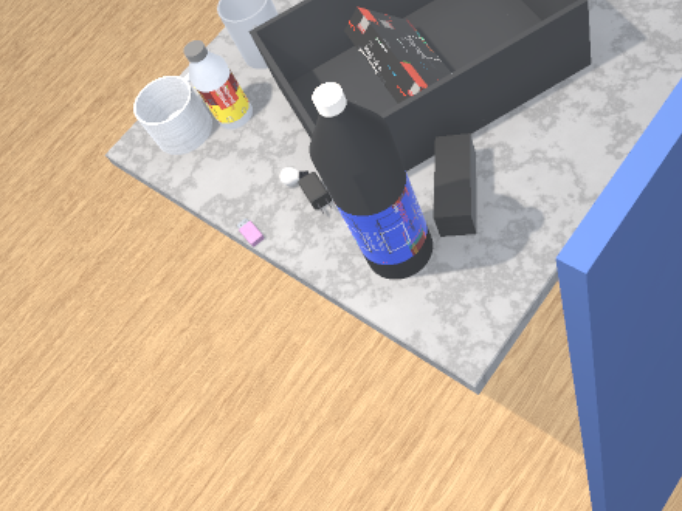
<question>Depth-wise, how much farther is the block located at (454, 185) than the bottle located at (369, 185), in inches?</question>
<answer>6.4</answer>
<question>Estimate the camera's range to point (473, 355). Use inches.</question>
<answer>37.8</answer>
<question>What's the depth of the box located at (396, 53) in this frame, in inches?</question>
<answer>42.9</answer>
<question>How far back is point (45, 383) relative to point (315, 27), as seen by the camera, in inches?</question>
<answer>40.1</answer>
